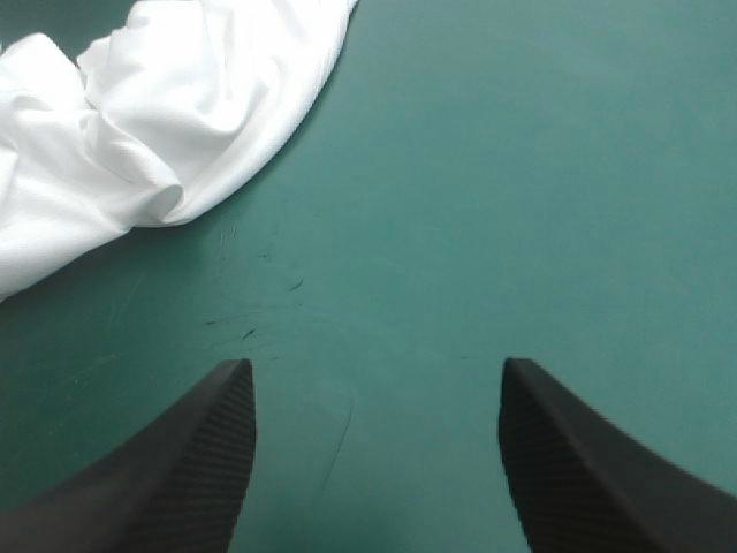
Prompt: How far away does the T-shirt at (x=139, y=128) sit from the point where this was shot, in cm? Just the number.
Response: 26.4

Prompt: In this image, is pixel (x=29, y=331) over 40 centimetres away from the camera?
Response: Nope

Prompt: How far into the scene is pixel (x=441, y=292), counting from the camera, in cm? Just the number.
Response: 29.0

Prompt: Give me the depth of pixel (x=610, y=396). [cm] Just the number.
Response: 27.3

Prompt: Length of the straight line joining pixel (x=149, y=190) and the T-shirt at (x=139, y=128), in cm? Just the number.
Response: 3.1

